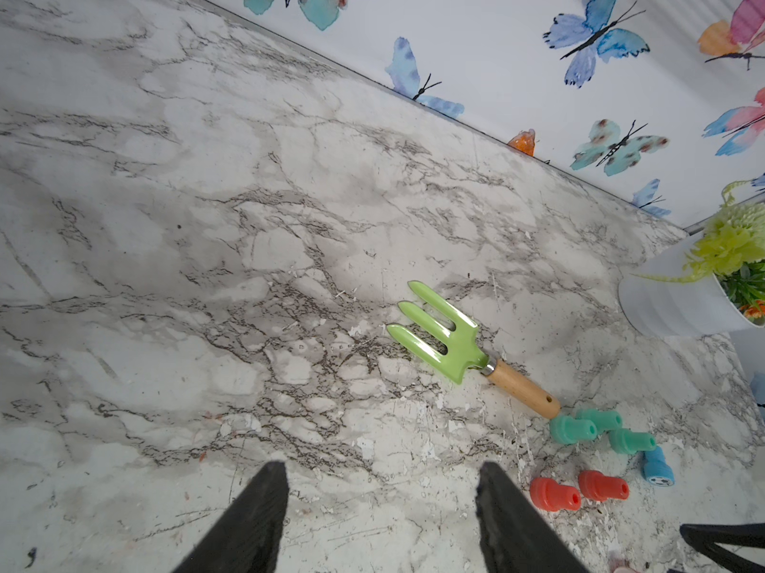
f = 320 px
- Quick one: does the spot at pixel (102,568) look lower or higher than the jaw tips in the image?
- lower
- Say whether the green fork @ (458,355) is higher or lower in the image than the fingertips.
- higher
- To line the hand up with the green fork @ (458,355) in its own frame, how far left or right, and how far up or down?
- right by 3.1 in / down by 4.2 in
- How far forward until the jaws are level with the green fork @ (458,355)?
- 7.7 in
